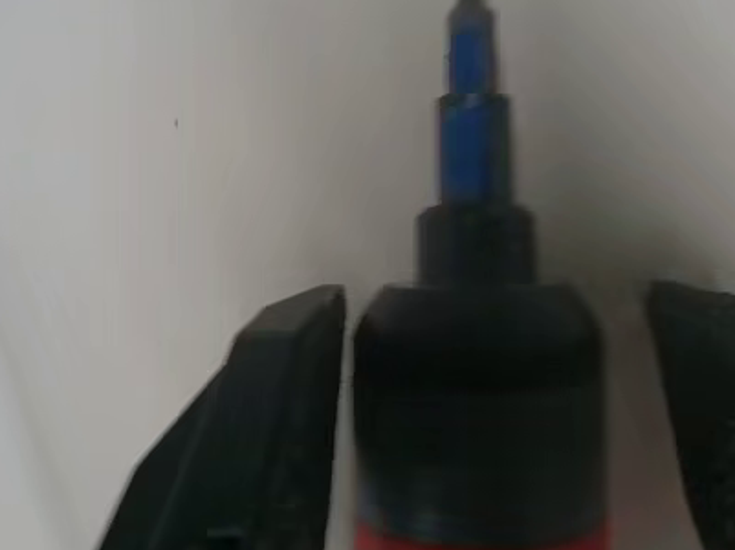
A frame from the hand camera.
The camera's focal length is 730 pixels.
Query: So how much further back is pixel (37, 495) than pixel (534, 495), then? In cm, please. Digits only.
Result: 8.8
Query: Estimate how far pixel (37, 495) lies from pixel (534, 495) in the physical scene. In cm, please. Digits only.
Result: 12.9
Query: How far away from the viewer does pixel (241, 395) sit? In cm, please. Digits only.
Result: 7.3
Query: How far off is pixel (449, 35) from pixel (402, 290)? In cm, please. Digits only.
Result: 3.8
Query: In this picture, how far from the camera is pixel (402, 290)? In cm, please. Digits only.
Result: 9.2
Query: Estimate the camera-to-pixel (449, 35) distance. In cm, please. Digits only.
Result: 10.0
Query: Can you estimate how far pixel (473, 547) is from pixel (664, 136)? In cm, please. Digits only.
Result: 6.1
